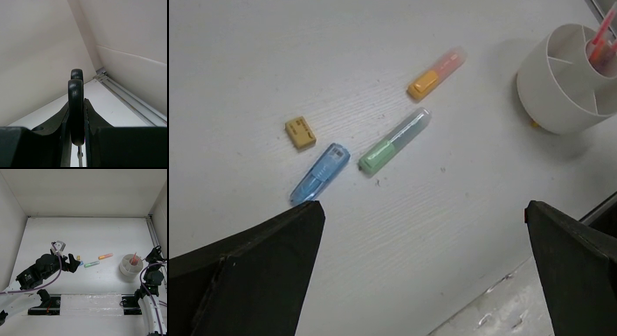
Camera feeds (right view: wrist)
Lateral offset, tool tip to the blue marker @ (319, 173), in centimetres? Left 12.5 centimetres.
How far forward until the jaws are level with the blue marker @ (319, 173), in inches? 6.1 inches.
